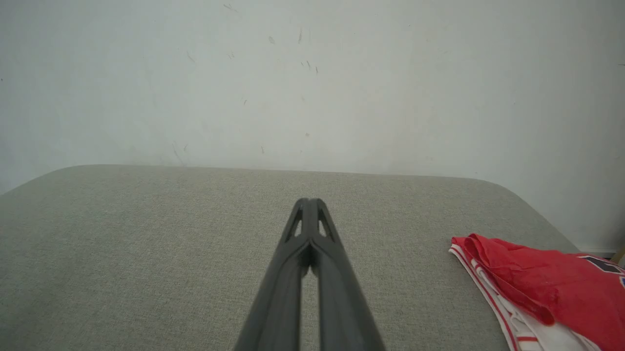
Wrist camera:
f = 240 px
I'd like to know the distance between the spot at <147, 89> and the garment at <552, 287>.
roughly 32.5 inches

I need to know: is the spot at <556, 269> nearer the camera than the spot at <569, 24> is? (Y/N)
Y

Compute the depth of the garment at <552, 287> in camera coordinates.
roughly 7.9 inches

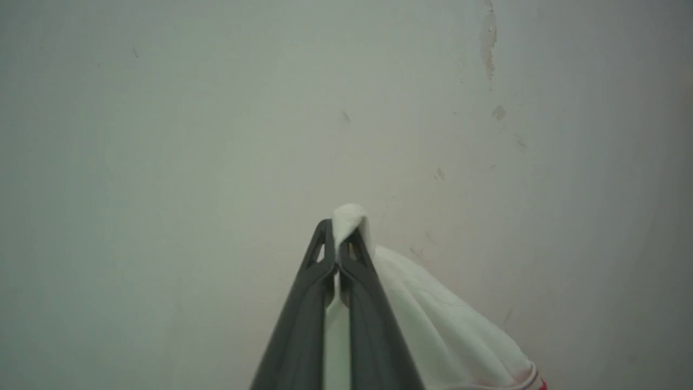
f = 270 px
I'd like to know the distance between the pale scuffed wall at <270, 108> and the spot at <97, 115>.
roughly 6.8 inches

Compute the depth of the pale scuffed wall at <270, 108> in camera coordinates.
roughly 10.1 inches

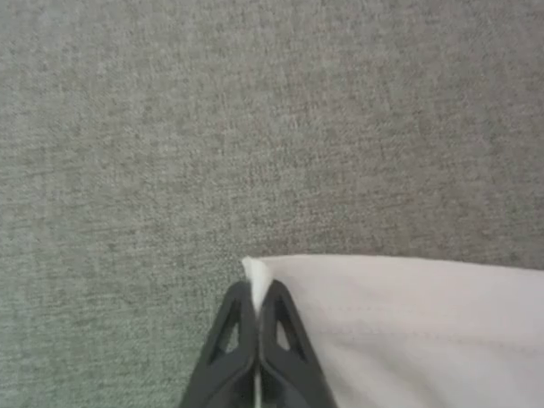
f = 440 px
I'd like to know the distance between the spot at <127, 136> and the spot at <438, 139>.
roughly 3.4 inches

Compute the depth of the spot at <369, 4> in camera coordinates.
roughly 5.3 inches

